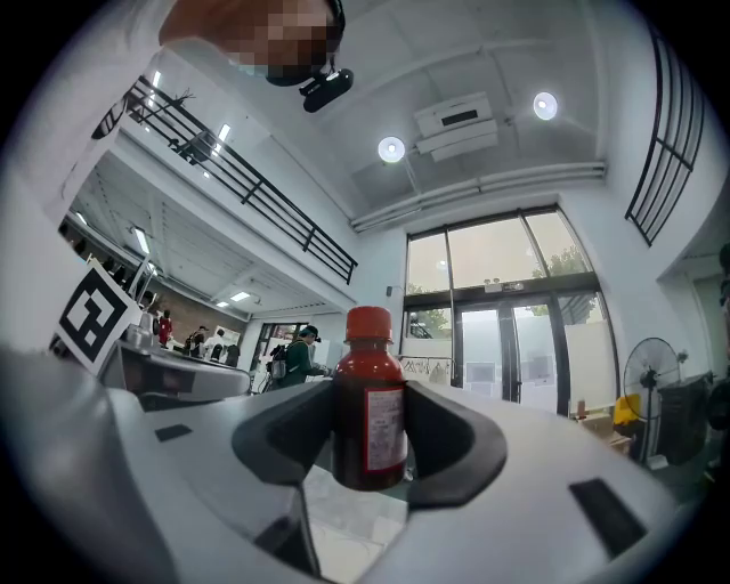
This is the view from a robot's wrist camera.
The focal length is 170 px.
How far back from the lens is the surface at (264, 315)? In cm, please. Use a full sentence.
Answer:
In this image, the depth of the surface at (264, 315) is roughly 587.1 cm.
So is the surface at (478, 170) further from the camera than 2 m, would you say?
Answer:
Yes.
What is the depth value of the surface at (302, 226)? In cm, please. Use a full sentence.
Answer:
Seen from the camera, the surface at (302, 226) lies at a depth of 291.0 cm.
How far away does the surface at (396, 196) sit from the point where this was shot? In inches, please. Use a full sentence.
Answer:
The z-distance from the camera to the surface at (396, 196) is 169.4 in.
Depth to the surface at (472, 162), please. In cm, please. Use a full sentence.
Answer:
The surface at (472, 162) has a depth from the camera of 295.2 cm.
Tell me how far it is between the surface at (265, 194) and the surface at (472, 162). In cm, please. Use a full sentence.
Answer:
The straight-line distance between the surface at (265, 194) and the surface at (472, 162) is 432.7 cm.
